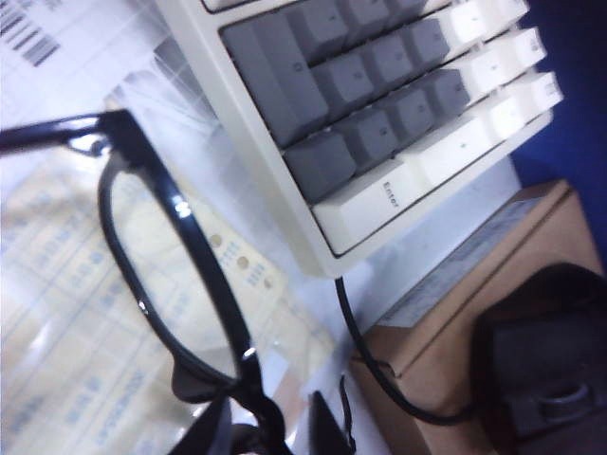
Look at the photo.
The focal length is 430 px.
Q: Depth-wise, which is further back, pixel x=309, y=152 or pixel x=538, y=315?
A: Pixel x=538, y=315.
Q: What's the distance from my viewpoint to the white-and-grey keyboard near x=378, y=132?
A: 0.139 m.
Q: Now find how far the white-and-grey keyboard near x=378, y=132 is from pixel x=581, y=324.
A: 0.118 m.
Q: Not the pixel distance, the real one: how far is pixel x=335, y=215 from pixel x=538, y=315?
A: 0.103 m.
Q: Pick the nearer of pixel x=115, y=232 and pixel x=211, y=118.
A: Pixel x=115, y=232.
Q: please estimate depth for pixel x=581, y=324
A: 0.175 m.
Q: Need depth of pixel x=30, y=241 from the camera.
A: 0.111 m.
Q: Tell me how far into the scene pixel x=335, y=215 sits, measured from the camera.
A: 0.131 m.
